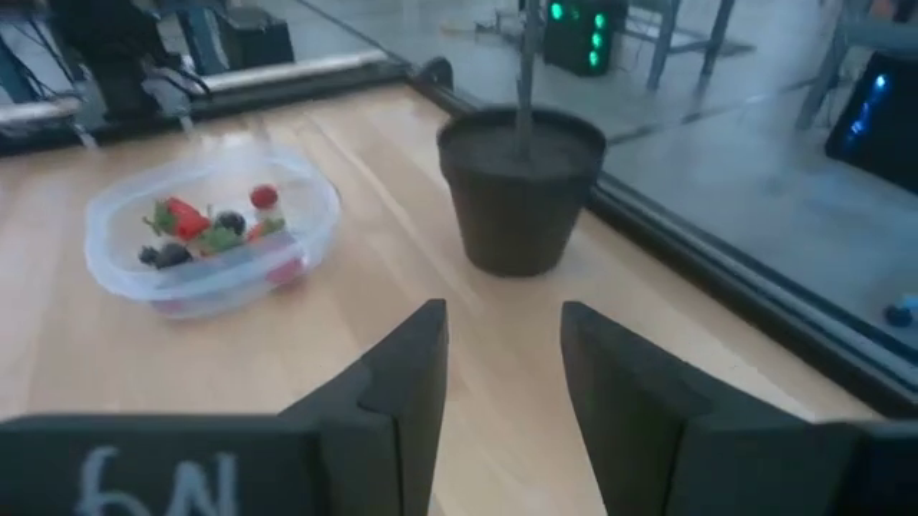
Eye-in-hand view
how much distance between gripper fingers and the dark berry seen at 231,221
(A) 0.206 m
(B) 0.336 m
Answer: B
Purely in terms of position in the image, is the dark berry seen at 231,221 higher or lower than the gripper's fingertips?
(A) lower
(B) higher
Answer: B
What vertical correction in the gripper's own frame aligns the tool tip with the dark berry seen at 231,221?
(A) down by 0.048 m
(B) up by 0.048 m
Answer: A
